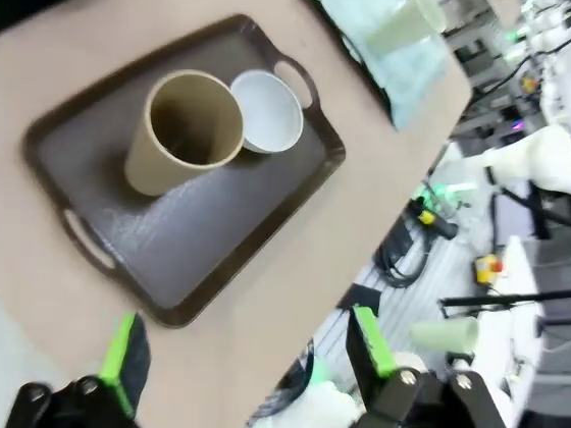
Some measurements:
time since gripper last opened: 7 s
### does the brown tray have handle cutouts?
Yes, it has a handle cutout at each end.

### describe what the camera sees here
A gripper with green-lined fingers is over a table holding a brown tray with a tall tan cup and a smaller white cup, with a blue-green cloth nearby and a blurry, cluttered floor off to the right.

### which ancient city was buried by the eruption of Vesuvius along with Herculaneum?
Pompeii

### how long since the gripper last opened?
It last opened 7 s ago.

### Checking: how far is pixel [350, 366] from my camera right now? Tell me briefly.
0.738 m or so.

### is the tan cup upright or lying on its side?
The tan cup is upright.

